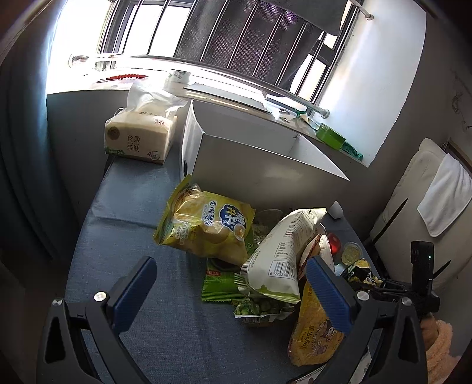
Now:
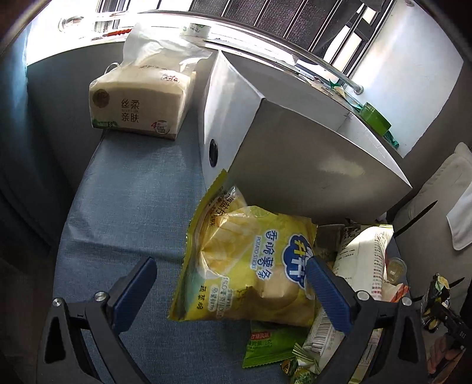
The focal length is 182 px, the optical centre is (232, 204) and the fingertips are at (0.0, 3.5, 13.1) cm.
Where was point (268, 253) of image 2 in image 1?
[211, 212]
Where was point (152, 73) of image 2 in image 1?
[147, 118]
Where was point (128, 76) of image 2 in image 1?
[132, 119]
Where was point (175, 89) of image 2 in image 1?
[162, 129]
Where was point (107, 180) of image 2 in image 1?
[118, 186]
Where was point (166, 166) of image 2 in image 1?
[157, 180]
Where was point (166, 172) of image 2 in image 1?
[157, 183]
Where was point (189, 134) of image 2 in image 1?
[173, 160]
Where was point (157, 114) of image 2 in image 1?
[151, 146]
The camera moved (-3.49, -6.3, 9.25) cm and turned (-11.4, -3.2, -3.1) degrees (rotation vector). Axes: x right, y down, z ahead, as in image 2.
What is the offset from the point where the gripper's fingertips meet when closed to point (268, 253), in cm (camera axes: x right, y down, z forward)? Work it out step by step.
Same point in image 1: (211, 212)
Lens distortion: small
Corrected for the turn = (211, 212) rotated by (11.4, 3.2, 3.1) degrees = (222, 175)
Shift in y = 175 - 253 = -78 px
Pixels from centre = 175 - 204 = -29 px
Depth = (focal length * move down - pixels from centre * move ahead) / shift = (182 * (-6.3) - (-29) * 9.25) / (-78) = (-1146.6 - (-268.25)) / (-78) = -878.35 / (-78) = 11.3 cm
Right of the camera = (x - centre x) * depth / focal length = (268 - 232) * 11.3 / 182 = 2.2 cm
Down from the camera = (y - centre y) * depth / focal length = (253 - 204) * 11.3 / 182 = 3.0 cm
From the fingertips = (right, down, depth) - fingertips = (2.2, 3.0, 11.3) - (0.0, 3.5, 13.1) = (2.2, -0.5, -1.8) cm
Is that point where the fingertips would close? maybe
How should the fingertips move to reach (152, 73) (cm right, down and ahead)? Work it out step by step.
Same point in image 1: (147, 118)
Lens distortion: too large to triangulate
Depth ≈ 16.0 cm
Right of the camera ≈ -9.6 cm
Down from the camera ≈ -15.8 cm
From the fingertips = (right, down, depth) - fingertips = (-9.6, -15.8, 16.0) - (0.0, 3.5, 13.1) = (-9.6, -19.3, 2.9) cm
Is that point where the fingertips would close? no
